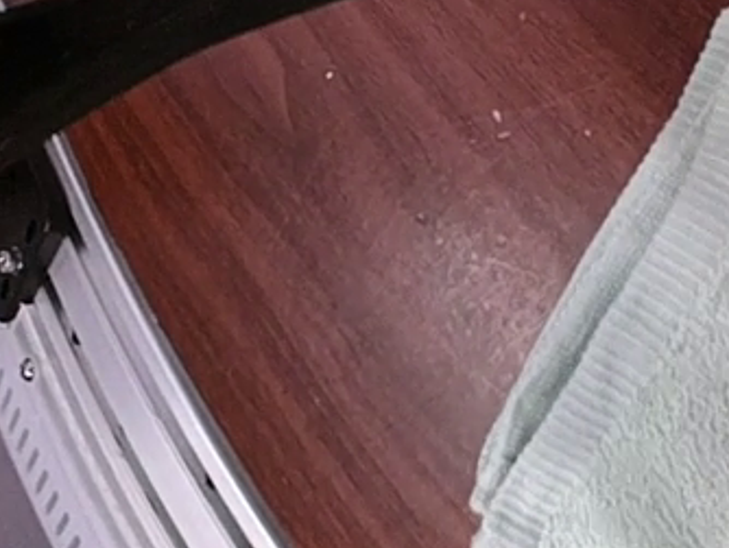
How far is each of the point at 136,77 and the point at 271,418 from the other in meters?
0.15

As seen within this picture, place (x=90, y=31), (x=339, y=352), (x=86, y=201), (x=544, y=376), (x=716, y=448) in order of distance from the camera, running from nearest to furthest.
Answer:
(x=90, y=31) → (x=716, y=448) → (x=544, y=376) → (x=339, y=352) → (x=86, y=201)

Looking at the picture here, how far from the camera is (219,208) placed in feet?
0.77

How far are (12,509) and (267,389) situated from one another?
0.19 m

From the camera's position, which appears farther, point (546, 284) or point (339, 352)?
point (339, 352)

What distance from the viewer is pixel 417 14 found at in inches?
7.50

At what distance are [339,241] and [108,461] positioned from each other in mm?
141

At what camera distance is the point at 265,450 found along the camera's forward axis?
22.4 cm

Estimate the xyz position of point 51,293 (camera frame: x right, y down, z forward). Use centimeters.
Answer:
(-13.4, 0.8, 29.8)

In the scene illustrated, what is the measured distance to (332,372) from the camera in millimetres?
207

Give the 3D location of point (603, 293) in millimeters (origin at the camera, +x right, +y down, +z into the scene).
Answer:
(51, 4, 153)

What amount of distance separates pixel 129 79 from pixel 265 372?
0.15 m

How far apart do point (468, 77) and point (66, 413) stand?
0.700 ft

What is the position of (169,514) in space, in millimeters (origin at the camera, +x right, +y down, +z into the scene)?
(-72, 85, 252)

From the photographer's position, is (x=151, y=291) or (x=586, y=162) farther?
(x=151, y=291)

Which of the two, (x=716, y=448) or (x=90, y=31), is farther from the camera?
(x=716, y=448)

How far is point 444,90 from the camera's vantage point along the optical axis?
185mm

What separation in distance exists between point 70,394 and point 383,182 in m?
0.17

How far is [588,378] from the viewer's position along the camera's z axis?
15.1 centimetres

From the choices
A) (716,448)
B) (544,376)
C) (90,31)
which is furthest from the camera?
(544,376)

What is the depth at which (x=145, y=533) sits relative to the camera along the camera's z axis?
0.851 feet

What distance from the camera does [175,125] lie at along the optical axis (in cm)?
25.1

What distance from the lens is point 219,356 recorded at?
0.23 meters
